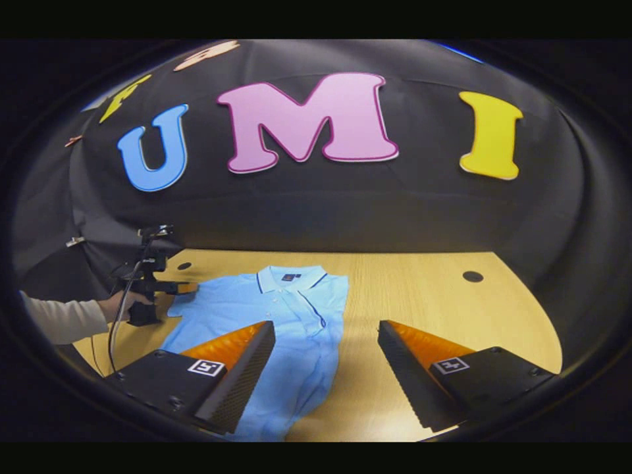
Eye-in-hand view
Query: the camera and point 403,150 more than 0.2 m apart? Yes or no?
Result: yes
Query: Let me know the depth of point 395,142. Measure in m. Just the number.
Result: 0.349
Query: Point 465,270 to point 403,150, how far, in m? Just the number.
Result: 0.409
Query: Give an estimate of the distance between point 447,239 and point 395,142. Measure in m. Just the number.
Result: 0.359
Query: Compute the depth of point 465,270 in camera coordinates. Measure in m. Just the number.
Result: 0.441
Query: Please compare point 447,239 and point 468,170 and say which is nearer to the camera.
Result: point 468,170
